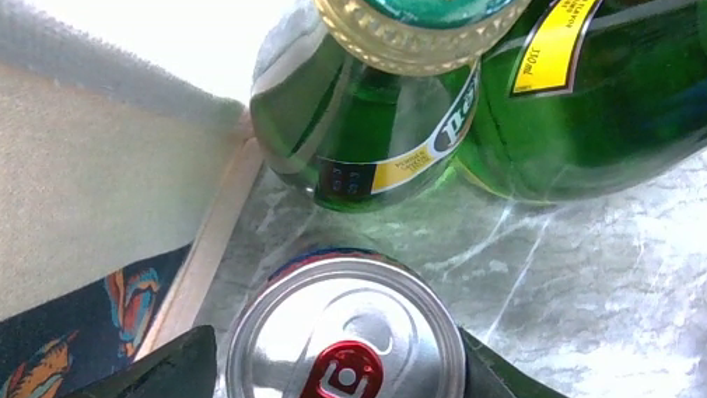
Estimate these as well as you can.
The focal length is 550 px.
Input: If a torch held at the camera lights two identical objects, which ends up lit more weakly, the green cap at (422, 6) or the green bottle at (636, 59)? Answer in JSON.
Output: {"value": "the green bottle"}
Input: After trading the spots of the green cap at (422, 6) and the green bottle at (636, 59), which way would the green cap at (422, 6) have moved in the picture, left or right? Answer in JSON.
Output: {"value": "right"}
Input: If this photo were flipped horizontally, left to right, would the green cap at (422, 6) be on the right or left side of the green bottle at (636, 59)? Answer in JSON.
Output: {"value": "right"}
